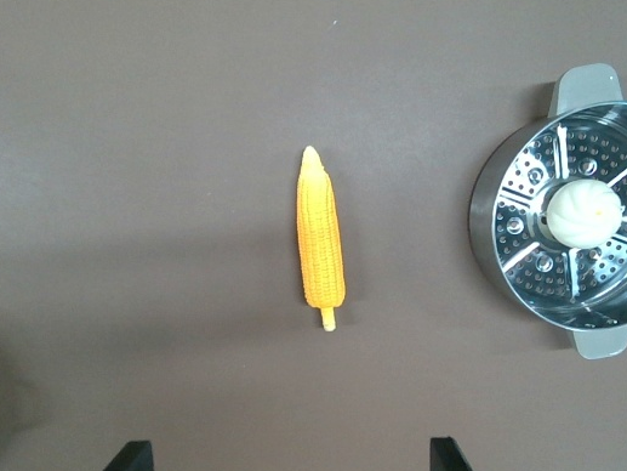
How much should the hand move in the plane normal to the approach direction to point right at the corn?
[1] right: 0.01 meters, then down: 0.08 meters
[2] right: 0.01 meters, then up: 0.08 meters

2

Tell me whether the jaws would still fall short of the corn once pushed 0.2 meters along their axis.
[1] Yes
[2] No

1

